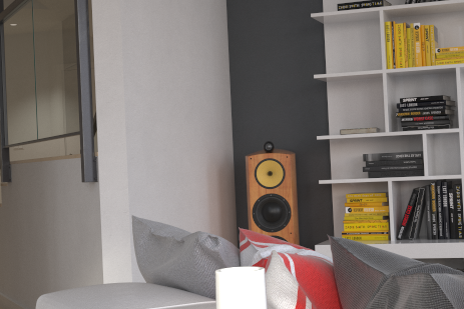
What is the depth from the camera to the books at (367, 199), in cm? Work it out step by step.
Opposite edges: (346, 199), (388, 198)
Actual span across the line of sight ≈ 23.8 cm
Span in pixels = √((388 − 346)² + (199 − 198)²) = 42 px
Focal length ≈ 890 px
Depth = focal length × actual span / span in pixels = 890 × 23.8 / 42 = 504.3 cm
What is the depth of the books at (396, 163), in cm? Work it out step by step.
Opposite edges: (362, 167), (423, 164)
Actual span across the line of sight ≈ 34.9 cm
Span in pixels = √((423 − 362)² + (167 − 164)²) = 61 px
Depth = focal length × actual span / span in pixels = 890 × 34.9 / 61 = 509.2 cm
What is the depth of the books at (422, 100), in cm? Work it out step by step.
Opposite edges: (398, 103), (453, 100)
Actual span across the line of sight ≈ 31.2 cm
Span in pixels = √((453 − 398)² + (103 − 100)²) = 55 px
Depth = focal length × actual span / span in pixels = 890 × 31.2 / 55 = 504.9 cm
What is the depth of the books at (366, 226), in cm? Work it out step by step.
Opposite edges: (343, 227), (388, 226)
Actual span across the line of sight ≈ 26.0 cm
Span in pixels = √((388 − 343)² + (227 − 226)²) = 45 px
Depth = focal length × actual span / span in pixels = 890 × 26.0 / 45 = 514.2 cm
